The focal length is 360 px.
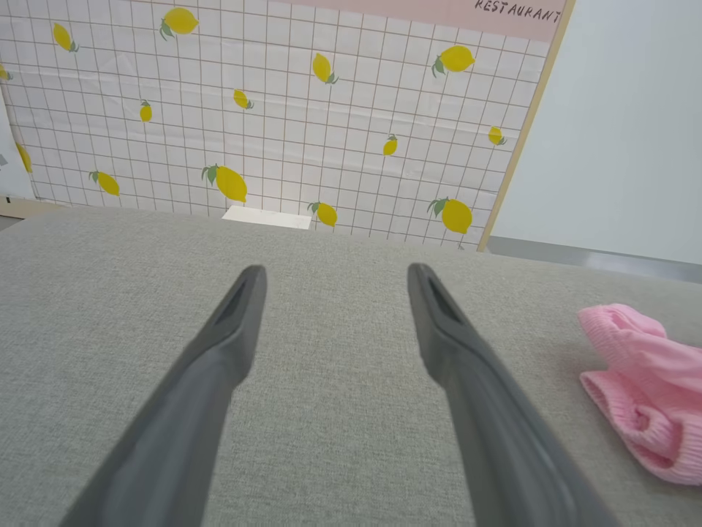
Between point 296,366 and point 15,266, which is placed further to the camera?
point 15,266

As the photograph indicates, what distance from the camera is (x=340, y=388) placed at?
234mm

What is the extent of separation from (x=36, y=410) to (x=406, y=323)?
25.3cm

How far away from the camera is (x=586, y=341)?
1.029 ft

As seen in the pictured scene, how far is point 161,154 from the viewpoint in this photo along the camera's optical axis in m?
0.857

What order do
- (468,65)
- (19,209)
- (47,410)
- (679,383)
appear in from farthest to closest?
1. (19,209)
2. (468,65)
3. (679,383)
4. (47,410)

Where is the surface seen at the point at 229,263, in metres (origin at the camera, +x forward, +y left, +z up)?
(0.334, 0.116, 0.000)

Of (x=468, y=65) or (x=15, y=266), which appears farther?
(x=468, y=65)

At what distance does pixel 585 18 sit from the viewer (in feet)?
2.633

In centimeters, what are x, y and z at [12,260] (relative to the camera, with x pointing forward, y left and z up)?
(30.0, 31.6, 0.2)

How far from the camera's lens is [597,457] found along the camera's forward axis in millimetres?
222

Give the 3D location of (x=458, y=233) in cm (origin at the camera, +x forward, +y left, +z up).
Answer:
(95.9, -28.3, 8.3)

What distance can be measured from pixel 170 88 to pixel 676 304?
96.5cm

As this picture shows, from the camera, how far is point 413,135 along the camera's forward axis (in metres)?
0.825

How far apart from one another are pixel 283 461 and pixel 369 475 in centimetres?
4.6

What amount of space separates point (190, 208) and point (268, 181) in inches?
9.38

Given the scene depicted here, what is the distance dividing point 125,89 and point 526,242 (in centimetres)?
118.9

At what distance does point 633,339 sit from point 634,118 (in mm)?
981

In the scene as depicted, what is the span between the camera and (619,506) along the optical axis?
0.655ft

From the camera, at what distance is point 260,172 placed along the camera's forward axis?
34.62 inches

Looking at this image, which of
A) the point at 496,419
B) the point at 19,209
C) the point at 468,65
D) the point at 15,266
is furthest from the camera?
the point at 19,209

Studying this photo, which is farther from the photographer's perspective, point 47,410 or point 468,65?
point 468,65

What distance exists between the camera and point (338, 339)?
26.9 cm
